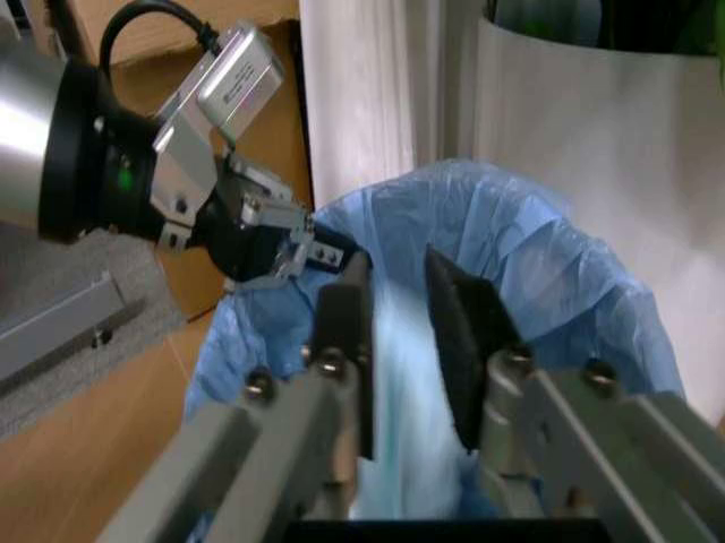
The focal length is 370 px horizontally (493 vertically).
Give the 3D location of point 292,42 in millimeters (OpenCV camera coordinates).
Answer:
(-126, -338, 706)

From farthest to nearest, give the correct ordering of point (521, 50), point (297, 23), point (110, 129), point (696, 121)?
point (297, 23) → point (521, 50) → point (696, 121) → point (110, 129)

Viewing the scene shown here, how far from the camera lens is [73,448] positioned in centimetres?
61.1

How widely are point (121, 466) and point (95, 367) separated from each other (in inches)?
9.01

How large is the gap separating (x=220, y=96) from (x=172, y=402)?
1.793ft

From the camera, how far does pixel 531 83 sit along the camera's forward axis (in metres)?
0.34

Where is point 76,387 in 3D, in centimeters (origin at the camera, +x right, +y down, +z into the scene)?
(-53.9, 15.9, 69.9)

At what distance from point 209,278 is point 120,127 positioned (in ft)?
1.90

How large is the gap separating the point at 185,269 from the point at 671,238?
0.74 metres

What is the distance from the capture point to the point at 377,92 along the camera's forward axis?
58.4 centimetres

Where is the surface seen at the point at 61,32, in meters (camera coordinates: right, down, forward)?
(-0.424, -0.262, 0.522)

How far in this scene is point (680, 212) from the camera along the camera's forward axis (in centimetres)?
29.7

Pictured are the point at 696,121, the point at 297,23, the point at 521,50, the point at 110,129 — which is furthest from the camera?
the point at 297,23

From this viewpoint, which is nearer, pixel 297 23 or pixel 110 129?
pixel 110 129

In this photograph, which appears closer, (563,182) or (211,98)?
(211,98)

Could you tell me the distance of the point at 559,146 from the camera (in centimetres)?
33.9

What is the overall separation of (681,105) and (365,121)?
1.385 feet

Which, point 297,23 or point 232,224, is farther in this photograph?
point 297,23

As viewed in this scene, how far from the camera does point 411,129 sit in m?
0.60

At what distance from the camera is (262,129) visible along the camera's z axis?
72.9 cm

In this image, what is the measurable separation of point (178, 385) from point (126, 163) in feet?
1.76

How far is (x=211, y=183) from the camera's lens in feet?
0.78

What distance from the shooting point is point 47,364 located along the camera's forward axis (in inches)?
28.71
